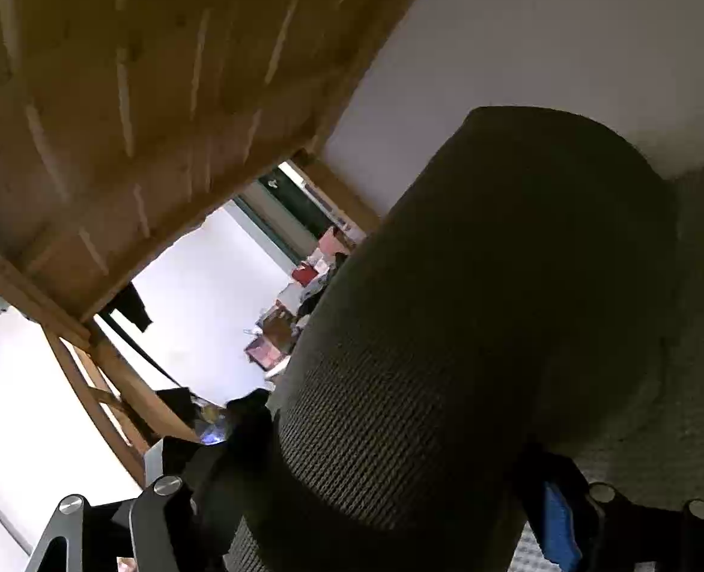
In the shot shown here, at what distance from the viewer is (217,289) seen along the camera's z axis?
97.97 inches

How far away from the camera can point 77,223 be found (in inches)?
26.90

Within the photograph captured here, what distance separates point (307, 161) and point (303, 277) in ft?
3.224

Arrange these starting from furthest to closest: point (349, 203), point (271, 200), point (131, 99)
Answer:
point (271, 200)
point (349, 203)
point (131, 99)

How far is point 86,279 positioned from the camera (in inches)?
34.42

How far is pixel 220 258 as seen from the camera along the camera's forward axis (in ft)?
8.394

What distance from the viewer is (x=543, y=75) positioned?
0.764 meters

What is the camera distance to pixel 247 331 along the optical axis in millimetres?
2461

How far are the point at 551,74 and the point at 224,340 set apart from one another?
2.327 meters

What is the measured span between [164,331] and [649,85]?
8.923 feet

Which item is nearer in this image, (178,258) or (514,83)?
(514,83)

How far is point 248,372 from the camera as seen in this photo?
2.378m

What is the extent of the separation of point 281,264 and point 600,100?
7.304ft

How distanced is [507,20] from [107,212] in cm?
112.1

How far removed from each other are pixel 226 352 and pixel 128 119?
198.0 centimetres

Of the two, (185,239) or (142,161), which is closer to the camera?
(142,161)

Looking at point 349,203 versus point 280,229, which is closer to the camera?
point 349,203

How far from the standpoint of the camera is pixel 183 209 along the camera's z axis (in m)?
1.128

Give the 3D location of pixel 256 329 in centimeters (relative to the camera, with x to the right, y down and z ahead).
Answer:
(-65.1, 28.6, 246.2)

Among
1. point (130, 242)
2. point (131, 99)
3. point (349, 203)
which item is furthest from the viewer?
point (349, 203)

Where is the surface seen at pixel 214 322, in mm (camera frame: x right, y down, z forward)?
(-943, 230, 2414)

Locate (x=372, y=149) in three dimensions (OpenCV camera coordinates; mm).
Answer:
(71, -528, 1363)

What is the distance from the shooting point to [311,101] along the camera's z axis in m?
1.202
